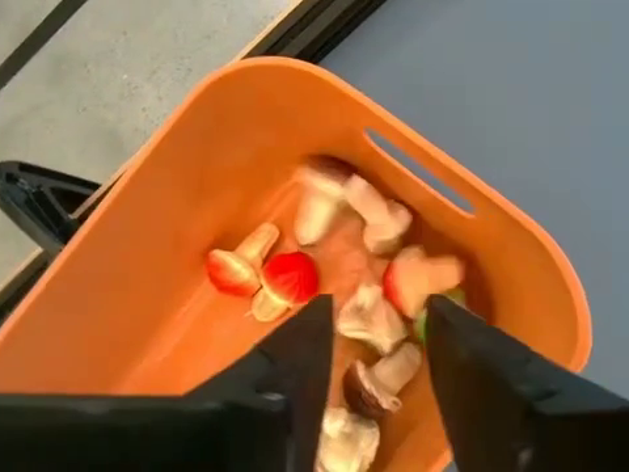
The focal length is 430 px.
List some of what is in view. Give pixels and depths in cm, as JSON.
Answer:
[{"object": "orange basket", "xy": [182, 262], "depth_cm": 19.6}]

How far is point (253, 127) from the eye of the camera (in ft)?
0.543

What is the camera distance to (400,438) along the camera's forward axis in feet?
0.579

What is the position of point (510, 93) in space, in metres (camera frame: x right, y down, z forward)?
(0.094, -0.068, 0.198)

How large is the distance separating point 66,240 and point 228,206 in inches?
3.36

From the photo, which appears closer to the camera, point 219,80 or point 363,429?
point 219,80

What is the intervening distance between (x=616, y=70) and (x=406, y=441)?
0.628ft

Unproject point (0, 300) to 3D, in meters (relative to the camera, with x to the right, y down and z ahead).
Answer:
(-0.164, 0.034, 0.232)

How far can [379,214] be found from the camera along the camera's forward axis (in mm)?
181

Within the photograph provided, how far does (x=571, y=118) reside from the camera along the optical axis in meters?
0.189

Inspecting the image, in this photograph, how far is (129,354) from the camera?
0.208 m

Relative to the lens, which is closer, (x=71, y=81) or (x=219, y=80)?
(x=219, y=80)

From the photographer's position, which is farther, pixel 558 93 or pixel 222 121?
pixel 558 93

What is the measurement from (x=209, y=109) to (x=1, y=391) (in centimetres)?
12.6

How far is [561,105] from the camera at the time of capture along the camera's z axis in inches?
7.50

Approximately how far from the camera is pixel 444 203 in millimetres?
147

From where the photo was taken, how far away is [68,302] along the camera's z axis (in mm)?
157

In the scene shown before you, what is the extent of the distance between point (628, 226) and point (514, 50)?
9.8cm
